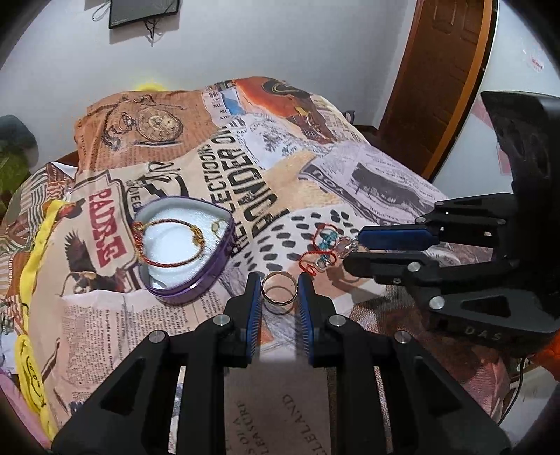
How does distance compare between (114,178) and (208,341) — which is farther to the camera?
(114,178)

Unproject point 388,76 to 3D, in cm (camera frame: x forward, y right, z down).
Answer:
(154.5, 106.4, -147.4)

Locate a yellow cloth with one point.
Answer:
(32, 280)

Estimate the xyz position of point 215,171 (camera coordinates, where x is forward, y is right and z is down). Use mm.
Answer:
(275, -88, -73)

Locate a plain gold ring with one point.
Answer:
(279,292)

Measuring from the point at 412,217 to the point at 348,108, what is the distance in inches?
74.05

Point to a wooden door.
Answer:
[445,70]

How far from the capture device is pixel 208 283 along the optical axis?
17.6cm

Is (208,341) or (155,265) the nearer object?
(208,341)

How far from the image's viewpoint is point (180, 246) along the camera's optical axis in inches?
6.97

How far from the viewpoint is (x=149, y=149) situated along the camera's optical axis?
390 millimetres

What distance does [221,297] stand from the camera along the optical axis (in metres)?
0.172

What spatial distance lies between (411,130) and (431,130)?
0.225 metres

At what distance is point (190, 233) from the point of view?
0.614ft

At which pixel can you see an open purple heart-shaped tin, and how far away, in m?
(196, 285), 0.164 m

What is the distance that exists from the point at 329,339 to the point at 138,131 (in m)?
0.539

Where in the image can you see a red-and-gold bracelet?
(168,263)

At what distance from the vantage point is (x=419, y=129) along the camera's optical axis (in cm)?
149.6

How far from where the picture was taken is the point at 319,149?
345mm

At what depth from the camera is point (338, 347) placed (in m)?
0.068

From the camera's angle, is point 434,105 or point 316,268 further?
point 434,105

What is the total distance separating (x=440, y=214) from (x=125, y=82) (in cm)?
146.8
